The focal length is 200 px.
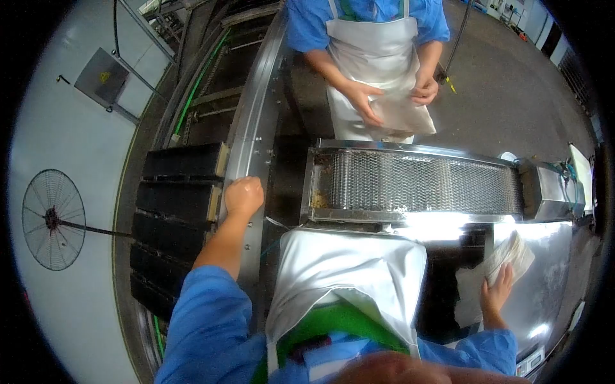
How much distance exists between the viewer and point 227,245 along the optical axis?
0.343m

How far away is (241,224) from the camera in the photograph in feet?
1.278

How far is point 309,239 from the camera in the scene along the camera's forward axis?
606mm

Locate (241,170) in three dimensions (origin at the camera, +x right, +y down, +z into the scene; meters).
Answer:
(-0.167, -0.055, 0.481)

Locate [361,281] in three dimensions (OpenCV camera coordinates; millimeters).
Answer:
(150, 246, 490)

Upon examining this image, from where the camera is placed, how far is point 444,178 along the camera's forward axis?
42.8 cm

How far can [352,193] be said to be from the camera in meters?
0.475

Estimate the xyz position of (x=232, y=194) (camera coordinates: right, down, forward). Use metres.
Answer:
(-0.161, 0.004, 0.404)

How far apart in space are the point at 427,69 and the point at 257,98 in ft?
1.681

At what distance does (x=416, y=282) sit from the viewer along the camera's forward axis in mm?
466

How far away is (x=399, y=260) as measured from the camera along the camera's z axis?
0.520m

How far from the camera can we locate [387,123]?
54.9 centimetres

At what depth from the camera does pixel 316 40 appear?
1.505 feet

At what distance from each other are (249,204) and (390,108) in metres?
0.464
